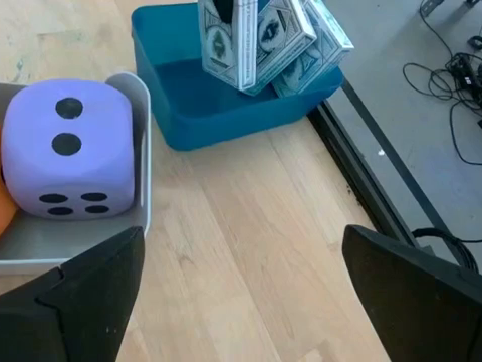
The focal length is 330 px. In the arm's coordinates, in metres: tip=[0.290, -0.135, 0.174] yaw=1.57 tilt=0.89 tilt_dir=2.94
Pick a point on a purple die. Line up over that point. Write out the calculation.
Purple die: pixel (69, 151)
Spot straight below the gripper: (174, 310)
Gap right in the picture ≈ -0.081 m
Gap up in the picture ≈ 0.078 m
Picture right, in the arm's axes = (cos(yaw), sin(yaw)) = (cos(1.57), sin(1.57)) = (0.001, 1.000)
Picture up, in the arm's axes = (-sin(yaw), cos(yaw)) = (-1.000, 0.001)
Move = gap right × picture right + gap up × picture up = -0.081 × (0.001, 1.000) + 0.078 × (-1.000, 0.001) = (-0.078, -0.081) m
New position = tip + move = (0.290, -0.135) + (-0.078, -0.081) = (0.212, -0.216) m
Length of the move = √((-0.078)² + (-0.081)²) = 0.112 m
Lined up before moving (within 0.02 m)? 0.112 ≥ 0.02, so no
